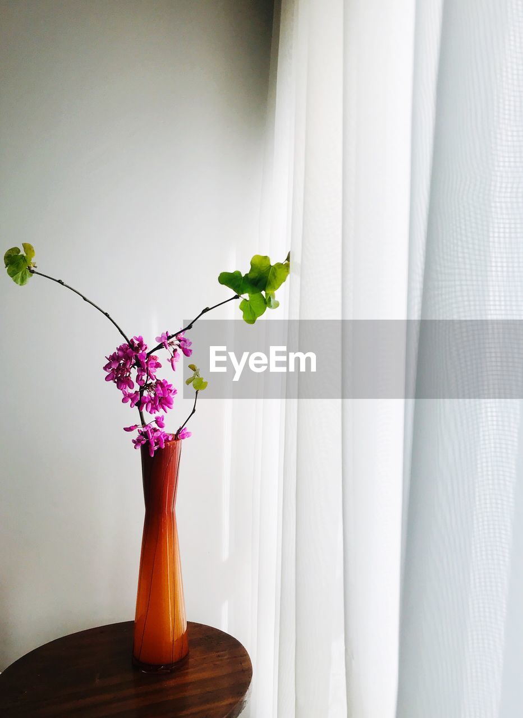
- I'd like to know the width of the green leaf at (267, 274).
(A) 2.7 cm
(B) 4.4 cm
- B
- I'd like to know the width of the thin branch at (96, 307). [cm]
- 0.6 cm
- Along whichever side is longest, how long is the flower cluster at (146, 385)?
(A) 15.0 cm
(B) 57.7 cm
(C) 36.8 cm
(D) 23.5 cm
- A
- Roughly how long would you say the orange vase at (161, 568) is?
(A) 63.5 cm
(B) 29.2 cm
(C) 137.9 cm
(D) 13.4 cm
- B
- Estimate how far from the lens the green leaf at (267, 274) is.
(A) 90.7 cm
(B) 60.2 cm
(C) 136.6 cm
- A
